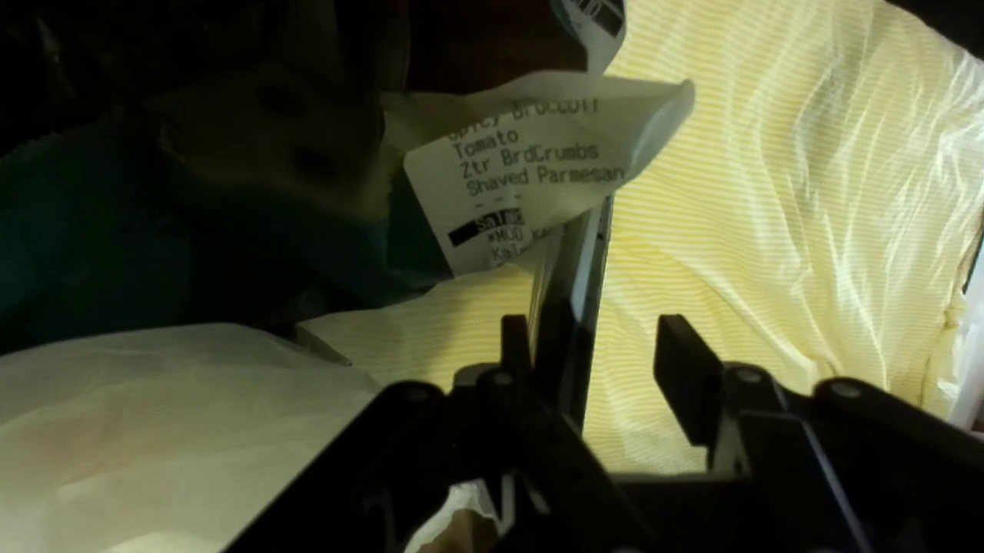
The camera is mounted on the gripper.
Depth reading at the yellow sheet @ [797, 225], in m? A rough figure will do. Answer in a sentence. In this image, the depth of the yellow sheet is roughly 0.70 m.
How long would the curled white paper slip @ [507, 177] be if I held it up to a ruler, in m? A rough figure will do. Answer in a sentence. Lengthwise, the curled white paper slip @ [507, 177] comes in at around 0.06 m.
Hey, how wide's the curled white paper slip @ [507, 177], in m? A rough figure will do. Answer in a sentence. The width of the curled white paper slip @ [507, 177] is 0.04 m.
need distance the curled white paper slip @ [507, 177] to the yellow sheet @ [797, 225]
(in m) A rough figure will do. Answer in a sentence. The distance from the curled white paper slip @ [507, 177] to the yellow sheet @ [797, 225] is 0.66 m.
